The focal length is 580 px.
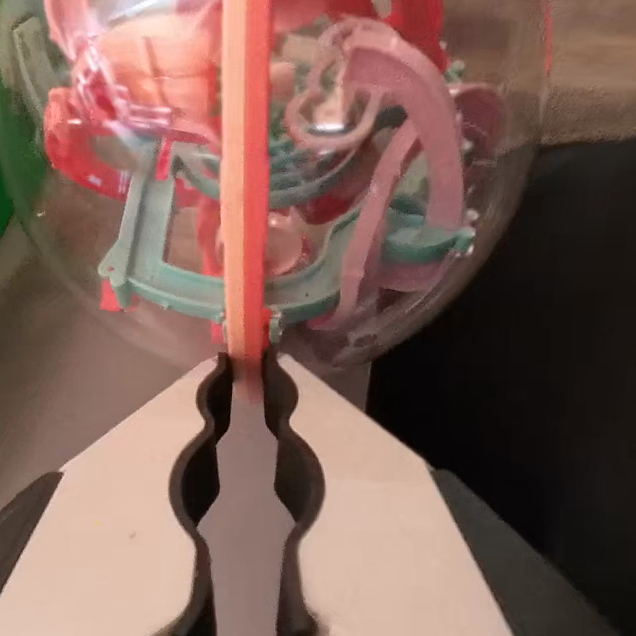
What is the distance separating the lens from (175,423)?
0.101 metres

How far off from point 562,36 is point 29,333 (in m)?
1.527

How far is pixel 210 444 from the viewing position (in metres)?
0.101

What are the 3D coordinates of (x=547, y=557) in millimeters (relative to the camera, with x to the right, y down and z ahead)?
(81, 88, 208)

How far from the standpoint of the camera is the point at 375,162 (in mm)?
134

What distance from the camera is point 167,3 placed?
0.123m

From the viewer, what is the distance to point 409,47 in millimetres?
133

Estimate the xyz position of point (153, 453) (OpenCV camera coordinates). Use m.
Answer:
(-0.028, 0.023, 0.093)

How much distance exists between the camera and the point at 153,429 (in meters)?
0.099

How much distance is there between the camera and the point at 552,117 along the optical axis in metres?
1.352

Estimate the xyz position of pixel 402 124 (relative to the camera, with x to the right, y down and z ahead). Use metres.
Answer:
(0.016, -0.039, 0.135)

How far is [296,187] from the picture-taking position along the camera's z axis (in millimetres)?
130

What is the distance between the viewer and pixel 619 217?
292 mm
